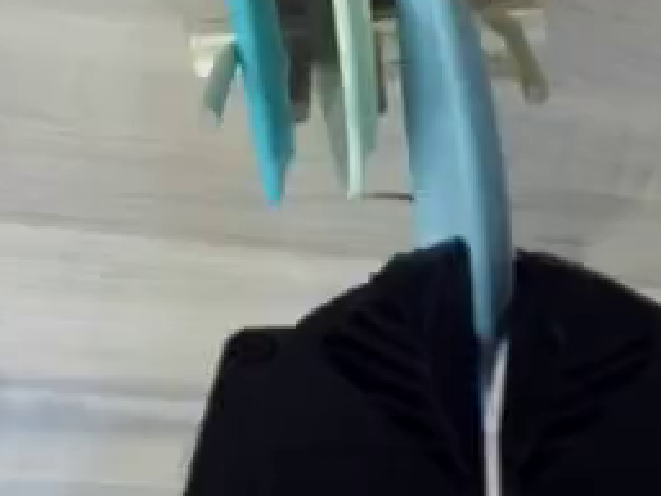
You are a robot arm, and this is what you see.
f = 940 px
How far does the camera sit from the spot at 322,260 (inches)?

Approx. 15.9 in.

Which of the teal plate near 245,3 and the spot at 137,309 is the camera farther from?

The spot at 137,309.

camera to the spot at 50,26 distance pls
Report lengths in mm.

Approx. 350 mm.

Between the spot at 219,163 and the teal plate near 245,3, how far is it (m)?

Approx. 0.159 m.

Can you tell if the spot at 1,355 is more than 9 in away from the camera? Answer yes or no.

Yes.

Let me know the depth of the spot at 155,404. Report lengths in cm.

Approx. 44.9 cm.

